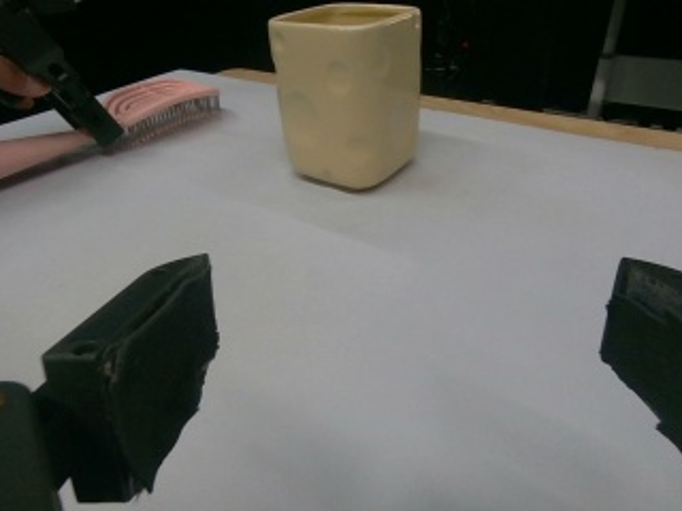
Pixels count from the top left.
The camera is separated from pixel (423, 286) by 0.246m.
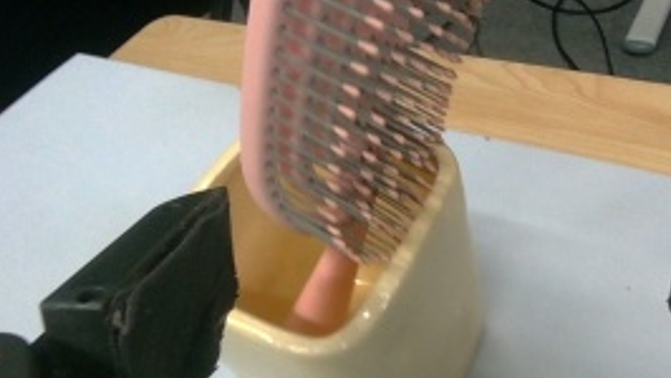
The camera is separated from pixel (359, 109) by 0.128m.
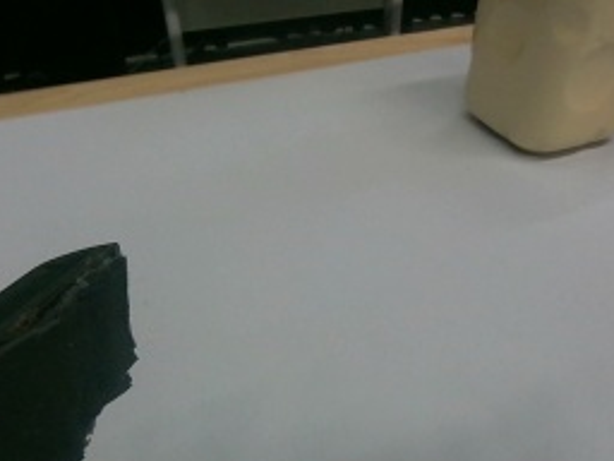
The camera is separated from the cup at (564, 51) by 0.259m.
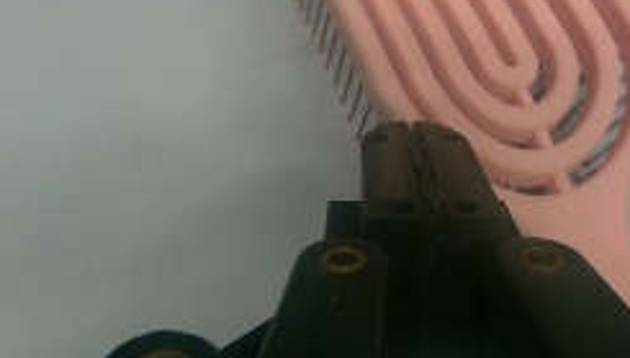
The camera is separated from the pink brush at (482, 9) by 0.119m.
